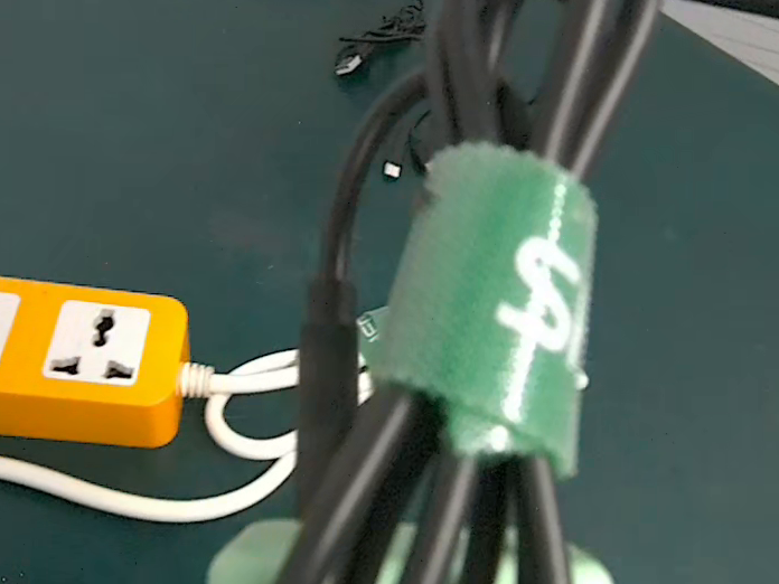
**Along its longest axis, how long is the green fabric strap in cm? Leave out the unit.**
2.8

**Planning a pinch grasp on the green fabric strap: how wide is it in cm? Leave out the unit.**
1.9

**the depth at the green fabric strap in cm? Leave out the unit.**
6.9

